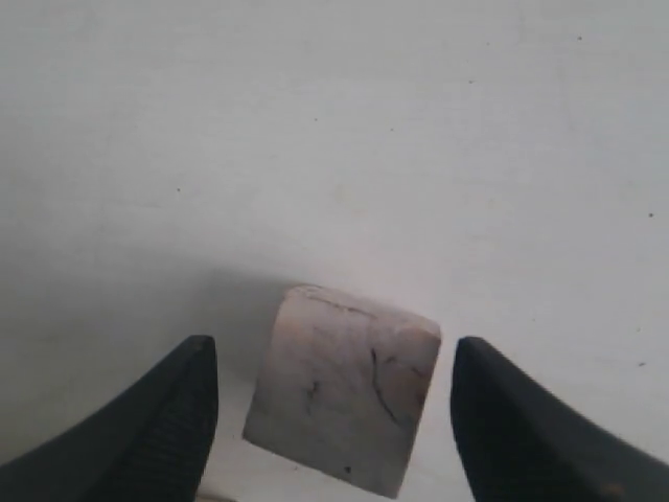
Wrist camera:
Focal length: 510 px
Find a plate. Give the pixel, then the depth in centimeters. I don't see the plate anywhere in the frame.
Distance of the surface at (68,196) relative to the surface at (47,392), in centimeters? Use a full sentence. Between the surface at (47,392) and the surface at (68,196), the distance is 6.7 cm.
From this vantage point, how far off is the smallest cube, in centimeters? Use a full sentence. Relative to the camera, the smallest cube sits at a depth of 12.0 cm.
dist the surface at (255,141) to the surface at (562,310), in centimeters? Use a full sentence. Between the surface at (255,141) and the surface at (562,310), the distance is 11.0 cm.
